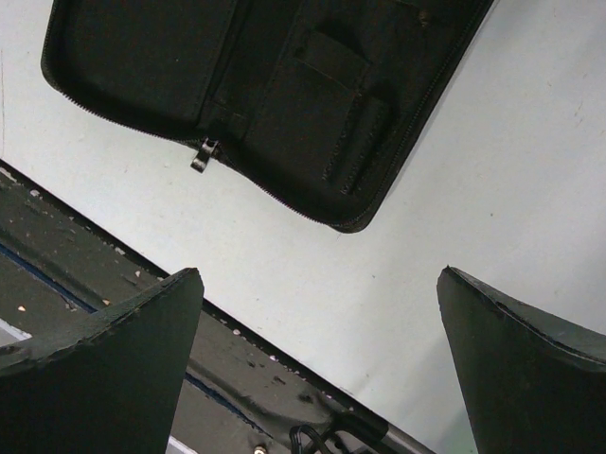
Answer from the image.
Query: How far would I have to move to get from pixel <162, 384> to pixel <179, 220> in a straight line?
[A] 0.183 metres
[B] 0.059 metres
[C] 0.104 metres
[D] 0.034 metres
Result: [A]
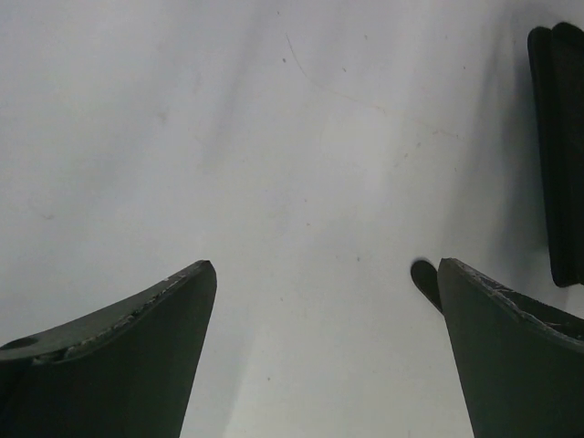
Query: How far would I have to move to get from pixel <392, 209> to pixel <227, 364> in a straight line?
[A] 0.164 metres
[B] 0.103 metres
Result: [A]
